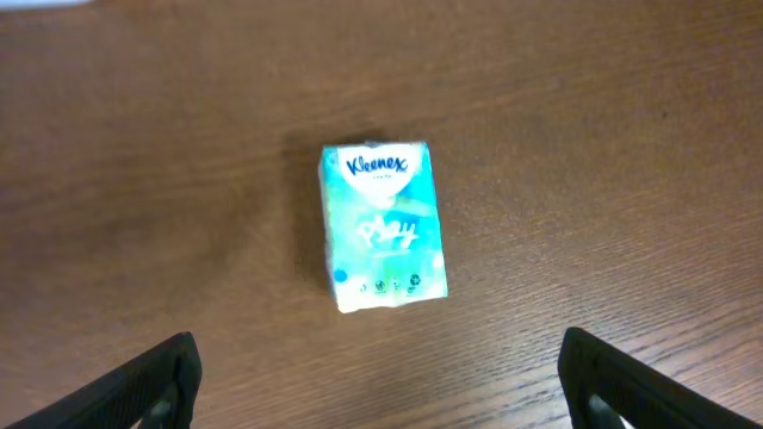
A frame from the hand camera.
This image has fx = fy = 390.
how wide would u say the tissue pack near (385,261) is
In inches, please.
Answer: About 2.1 in.
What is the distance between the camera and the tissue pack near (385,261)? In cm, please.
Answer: Maybe 17.5 cm.
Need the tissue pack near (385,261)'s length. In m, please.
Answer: Roughly 0.075 m.
